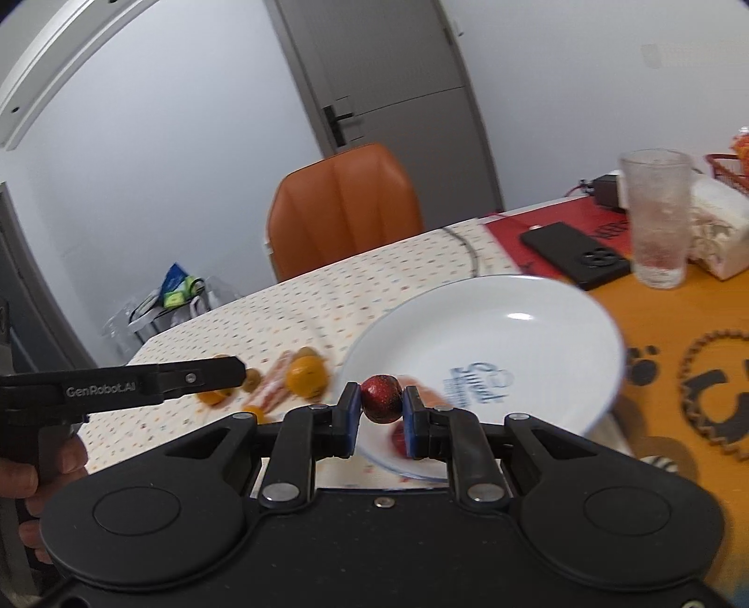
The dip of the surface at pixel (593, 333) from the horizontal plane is 40 degrees.
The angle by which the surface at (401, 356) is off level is 38 degrees.
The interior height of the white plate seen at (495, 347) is 3cm.
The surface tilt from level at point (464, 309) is 41 degrees.
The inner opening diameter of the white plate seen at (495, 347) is 19cm.
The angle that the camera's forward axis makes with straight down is 63 degrees.
